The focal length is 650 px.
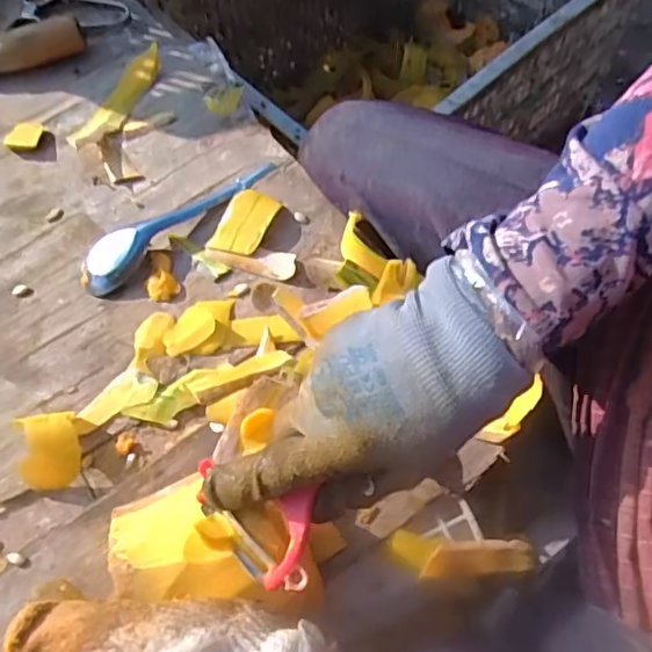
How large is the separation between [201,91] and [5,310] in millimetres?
236

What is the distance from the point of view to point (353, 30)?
3.258 feet

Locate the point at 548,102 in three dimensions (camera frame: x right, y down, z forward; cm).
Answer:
(28.4, -28.5, 82.5)

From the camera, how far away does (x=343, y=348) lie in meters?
0.31

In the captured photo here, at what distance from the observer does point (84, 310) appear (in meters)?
0.46

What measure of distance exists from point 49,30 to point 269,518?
465 millimetres

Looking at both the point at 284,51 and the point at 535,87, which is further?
the point at 284,51

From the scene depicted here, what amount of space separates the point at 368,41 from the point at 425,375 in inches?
32.23

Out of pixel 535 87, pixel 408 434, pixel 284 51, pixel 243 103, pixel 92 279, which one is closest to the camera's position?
pixel 408 434

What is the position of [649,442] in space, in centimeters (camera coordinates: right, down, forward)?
(15.8, 5.7, 31.6)

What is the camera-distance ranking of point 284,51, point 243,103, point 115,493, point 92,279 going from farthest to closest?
1. point 284,51
2. point 243,103
3. point 92,279
4. point 115,493

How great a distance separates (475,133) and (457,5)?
2.317 ft

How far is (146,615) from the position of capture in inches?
11.10

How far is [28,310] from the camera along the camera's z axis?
0.47 metres

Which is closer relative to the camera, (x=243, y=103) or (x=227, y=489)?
(x=227, y=489)

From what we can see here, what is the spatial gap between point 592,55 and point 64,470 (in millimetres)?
779

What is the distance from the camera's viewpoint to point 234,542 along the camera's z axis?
1.024 ft

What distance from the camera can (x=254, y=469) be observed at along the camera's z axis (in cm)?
29.5

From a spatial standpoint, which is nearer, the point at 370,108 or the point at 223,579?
the point at 223,579

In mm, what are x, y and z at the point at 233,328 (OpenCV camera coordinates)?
(-65, 2, 452)

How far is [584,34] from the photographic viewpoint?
2.480ft

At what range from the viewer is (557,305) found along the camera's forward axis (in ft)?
0.94

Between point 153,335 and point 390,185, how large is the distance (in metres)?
0.20
